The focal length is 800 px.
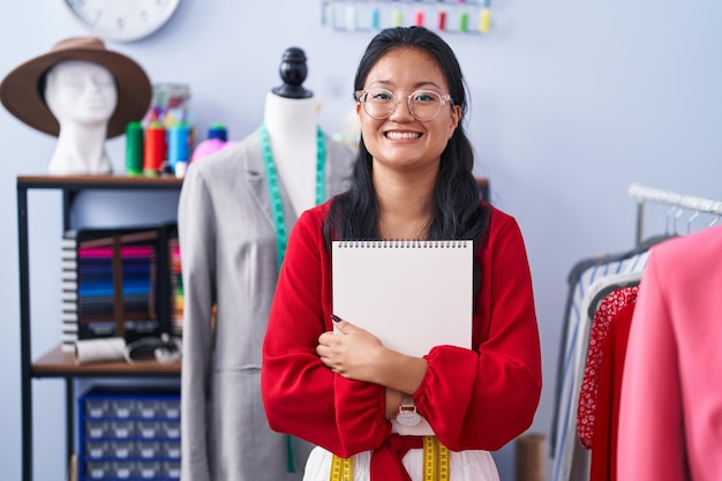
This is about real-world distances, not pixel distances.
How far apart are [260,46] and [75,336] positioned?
3.28 ft

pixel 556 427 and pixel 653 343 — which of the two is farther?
pixel 556 427

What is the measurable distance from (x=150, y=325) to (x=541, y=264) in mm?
1220

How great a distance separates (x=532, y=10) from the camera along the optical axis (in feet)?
8.09

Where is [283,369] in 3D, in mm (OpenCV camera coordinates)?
(-112, 186, 1151)

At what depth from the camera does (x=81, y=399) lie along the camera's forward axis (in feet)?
7.23

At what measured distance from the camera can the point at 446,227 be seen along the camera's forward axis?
3.94 feet

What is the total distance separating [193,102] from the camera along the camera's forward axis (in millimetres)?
2426

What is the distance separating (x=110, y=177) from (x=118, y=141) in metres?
0.43

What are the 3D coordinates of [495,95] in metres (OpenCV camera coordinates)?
(0.42, -0.45, 2.47)

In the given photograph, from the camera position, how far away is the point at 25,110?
83.8 inches

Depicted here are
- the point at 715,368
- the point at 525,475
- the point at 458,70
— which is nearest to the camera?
the point at 715,368

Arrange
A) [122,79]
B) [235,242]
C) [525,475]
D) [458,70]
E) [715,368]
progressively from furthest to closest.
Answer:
[525,475]
[122,79]
[235,242]
[458,70]
[715,368]

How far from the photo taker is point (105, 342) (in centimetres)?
209

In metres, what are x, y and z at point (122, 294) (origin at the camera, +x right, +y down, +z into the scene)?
(-0.63, 0.14, 2.13)

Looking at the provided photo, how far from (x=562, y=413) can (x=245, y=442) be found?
82 centimetres

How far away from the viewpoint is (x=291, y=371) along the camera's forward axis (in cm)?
114

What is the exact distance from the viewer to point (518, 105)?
249 cm

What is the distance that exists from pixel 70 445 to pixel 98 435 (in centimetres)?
37

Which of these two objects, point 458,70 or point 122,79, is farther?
point 122,79

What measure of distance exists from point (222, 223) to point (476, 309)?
692 millimetres

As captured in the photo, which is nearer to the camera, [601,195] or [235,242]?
[235,242]

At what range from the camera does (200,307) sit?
5.57 ft
